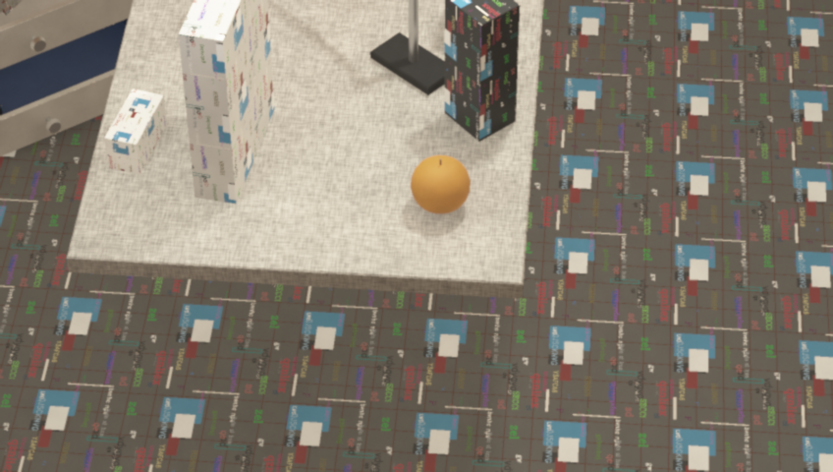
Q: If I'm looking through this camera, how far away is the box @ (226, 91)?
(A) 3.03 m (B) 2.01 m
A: (A) 3.03 m
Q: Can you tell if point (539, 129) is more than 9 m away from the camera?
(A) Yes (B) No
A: (B) No
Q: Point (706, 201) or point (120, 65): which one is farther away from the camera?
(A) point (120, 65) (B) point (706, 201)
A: (B) point (706, 201)
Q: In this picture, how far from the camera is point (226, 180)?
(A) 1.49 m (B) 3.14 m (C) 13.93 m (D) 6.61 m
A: (B) 3.14 m
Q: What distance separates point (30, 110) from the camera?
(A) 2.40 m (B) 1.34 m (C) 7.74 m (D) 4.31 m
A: (D) 4.31 m
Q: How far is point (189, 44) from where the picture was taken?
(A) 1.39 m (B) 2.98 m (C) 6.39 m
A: (B) 2.98 m
